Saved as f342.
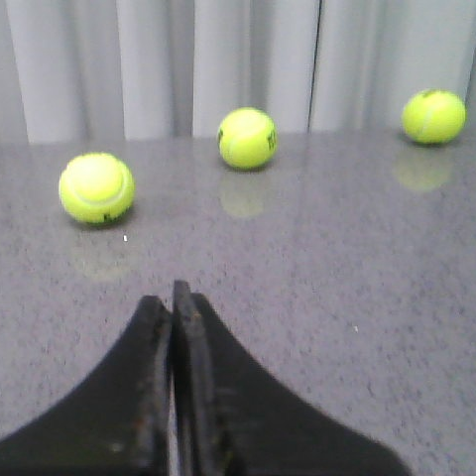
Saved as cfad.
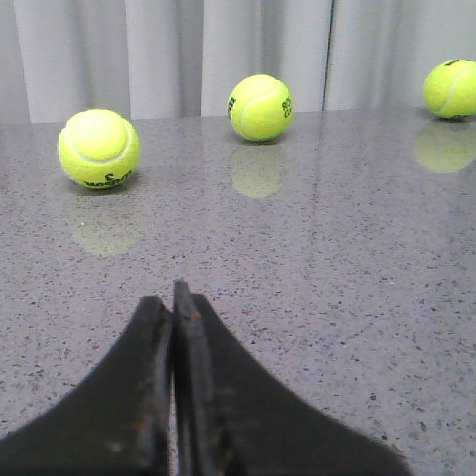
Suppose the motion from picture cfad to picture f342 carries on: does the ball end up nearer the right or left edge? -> right
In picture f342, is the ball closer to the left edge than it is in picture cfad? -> no
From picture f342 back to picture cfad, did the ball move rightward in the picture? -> no
